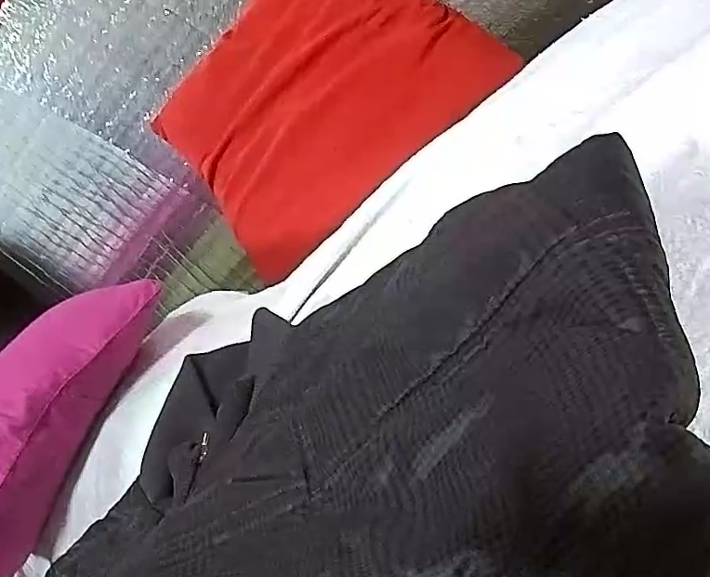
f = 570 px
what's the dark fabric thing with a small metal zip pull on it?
looks like a black garment

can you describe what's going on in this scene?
a dark piece of clothing is spread out over a white, soft-looking cover. a bright red cushion and a pink one sit around it, and there's a shiny silver quilted surface behind them.

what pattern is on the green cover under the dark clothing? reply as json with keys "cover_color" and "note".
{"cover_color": "white", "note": "the cover isn't green, it's white and looks plain"}

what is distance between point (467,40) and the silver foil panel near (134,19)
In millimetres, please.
About 463 millimetres, straight-line.

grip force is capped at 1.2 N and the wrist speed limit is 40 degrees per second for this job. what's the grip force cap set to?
1.2 N

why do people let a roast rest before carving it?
resting helps the meat hold on to its juices so less runs out when you slice it.

